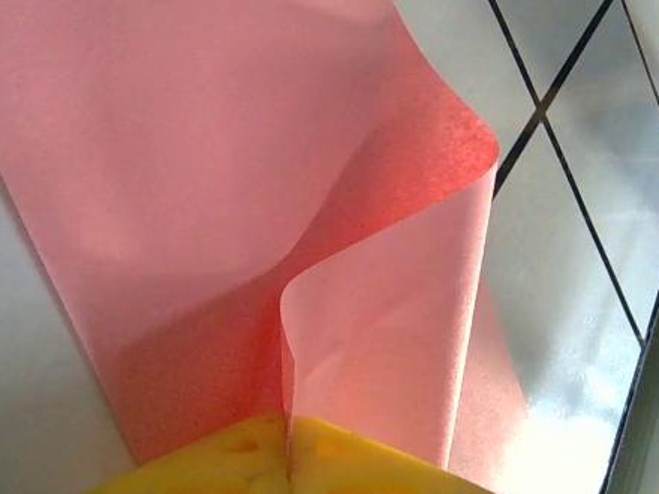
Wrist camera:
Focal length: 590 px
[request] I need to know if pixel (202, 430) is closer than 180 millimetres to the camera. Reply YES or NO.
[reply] YES
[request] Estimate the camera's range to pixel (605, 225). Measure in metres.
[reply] Close to 0.210 metres.
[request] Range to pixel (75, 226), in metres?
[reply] 0.079 metres.
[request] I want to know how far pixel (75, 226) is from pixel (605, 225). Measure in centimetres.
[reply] I get 18.4 centimetres.
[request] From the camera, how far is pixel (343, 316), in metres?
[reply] I'd estimate 0.111 metres.
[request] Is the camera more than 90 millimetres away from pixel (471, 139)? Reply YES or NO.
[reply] YES
